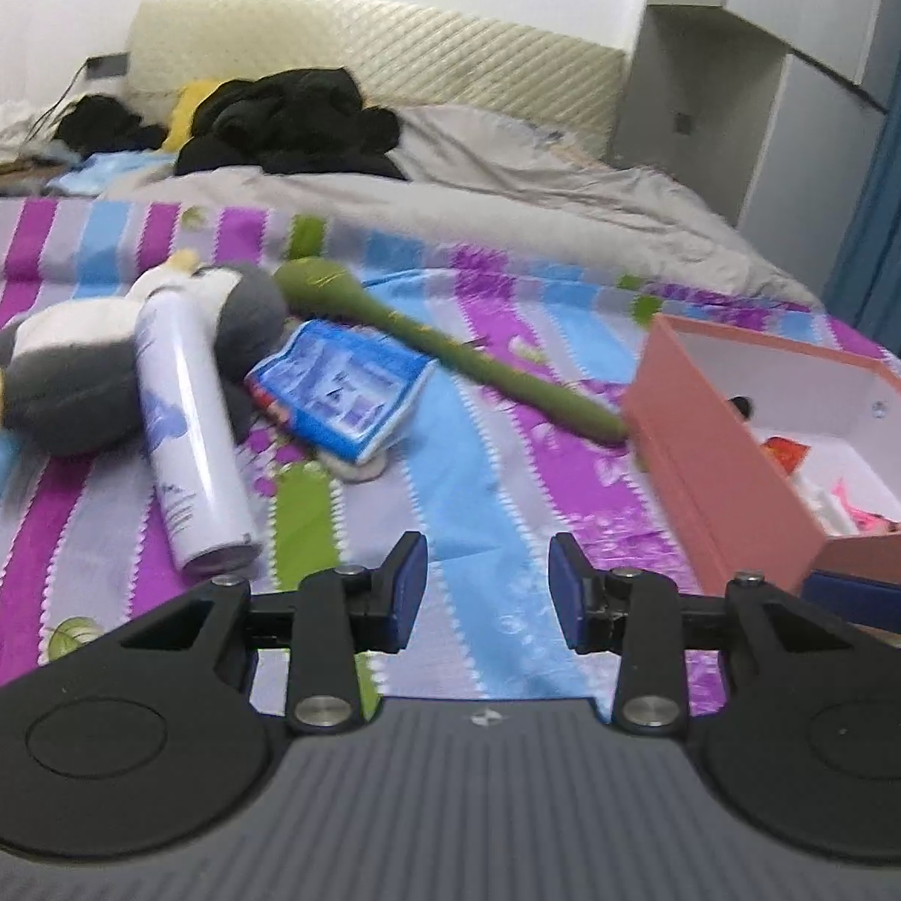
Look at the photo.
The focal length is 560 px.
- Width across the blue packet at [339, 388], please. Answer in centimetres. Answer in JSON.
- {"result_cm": 10.2}
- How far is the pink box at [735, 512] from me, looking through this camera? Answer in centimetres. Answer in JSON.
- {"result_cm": 35.4}
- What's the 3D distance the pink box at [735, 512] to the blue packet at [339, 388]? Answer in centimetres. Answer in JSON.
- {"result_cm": 31.5}
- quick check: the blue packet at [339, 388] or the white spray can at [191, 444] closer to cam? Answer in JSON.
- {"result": "white spray can"}
